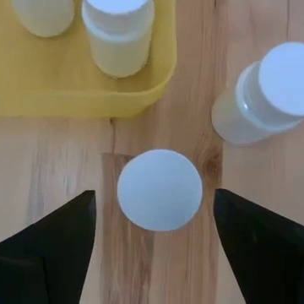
[request] How far is the small white cylindrical pill bottle located at (160, 190) from the end of the gripper fingers (m)?
[reply] Around 0.008 m.
